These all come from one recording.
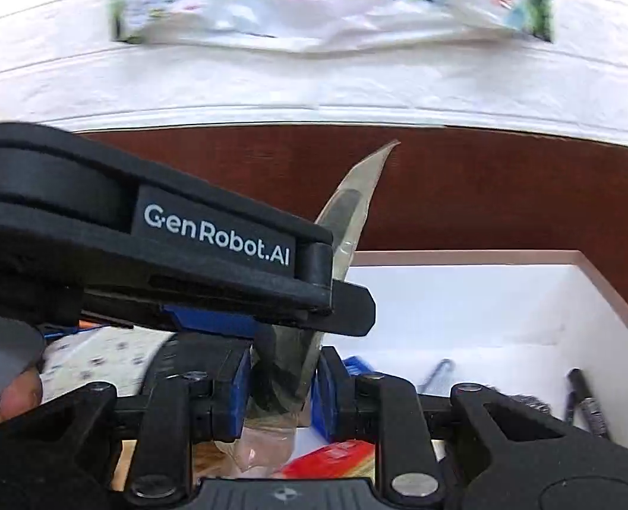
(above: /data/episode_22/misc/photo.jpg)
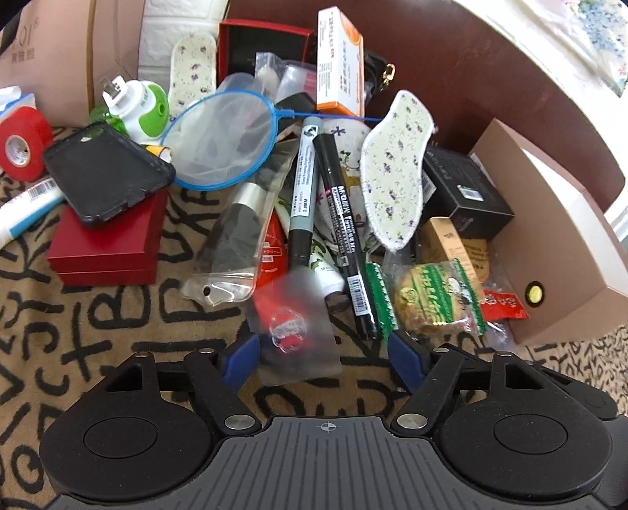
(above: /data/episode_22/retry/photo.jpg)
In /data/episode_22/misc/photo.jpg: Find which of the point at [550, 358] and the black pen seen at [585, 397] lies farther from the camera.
the point at [550, 358]

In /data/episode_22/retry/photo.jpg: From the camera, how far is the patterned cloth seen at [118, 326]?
around 13.7 cm

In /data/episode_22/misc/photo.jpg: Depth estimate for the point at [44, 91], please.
around 44.7 cm

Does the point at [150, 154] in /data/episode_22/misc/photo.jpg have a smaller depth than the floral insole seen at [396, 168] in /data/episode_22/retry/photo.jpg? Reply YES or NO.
NO

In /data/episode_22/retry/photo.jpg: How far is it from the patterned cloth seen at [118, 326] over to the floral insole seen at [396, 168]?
around 23.6 cm

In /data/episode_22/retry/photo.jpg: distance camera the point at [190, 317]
around 15.9 cm

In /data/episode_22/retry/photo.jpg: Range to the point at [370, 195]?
around 19.5 cm

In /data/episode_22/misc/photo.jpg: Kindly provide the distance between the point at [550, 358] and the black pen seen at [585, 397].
around 7.8 cm

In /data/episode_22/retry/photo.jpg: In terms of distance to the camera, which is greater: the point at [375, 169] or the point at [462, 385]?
the point at [375, 169]

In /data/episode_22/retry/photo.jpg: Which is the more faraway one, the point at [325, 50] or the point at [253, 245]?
the point at [325, 50]

